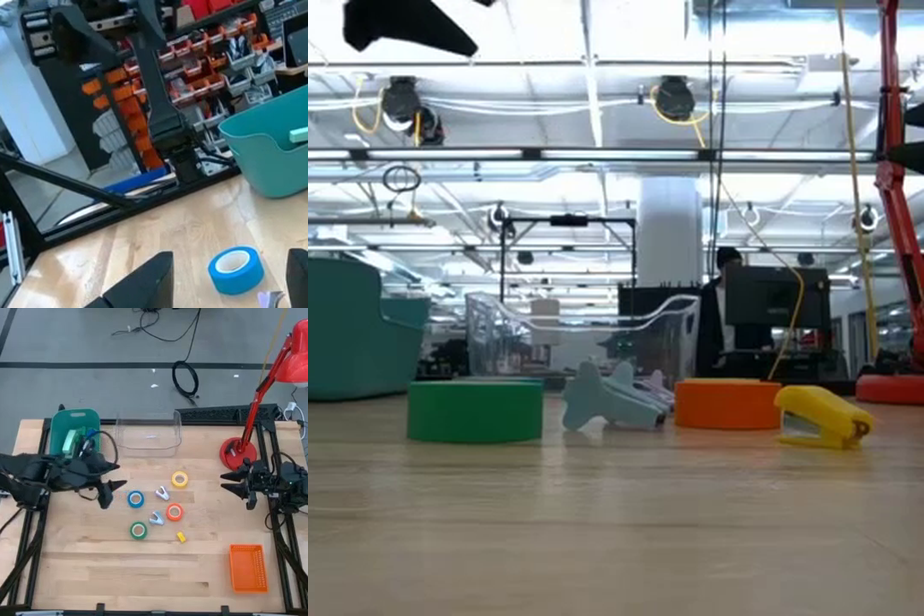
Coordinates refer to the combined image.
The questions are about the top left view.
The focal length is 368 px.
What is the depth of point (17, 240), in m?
0.723
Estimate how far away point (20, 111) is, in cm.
510.3
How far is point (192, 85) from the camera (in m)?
2.483
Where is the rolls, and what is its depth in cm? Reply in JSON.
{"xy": [235, 269], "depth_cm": 45.5}
